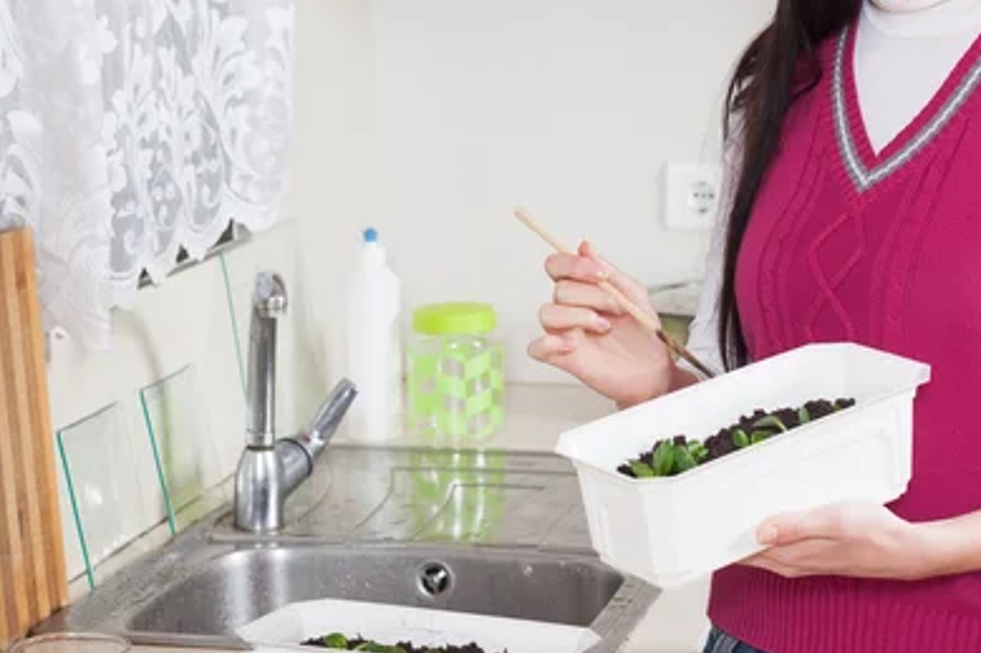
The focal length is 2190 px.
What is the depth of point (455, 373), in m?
2.684
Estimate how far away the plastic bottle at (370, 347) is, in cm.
263.3
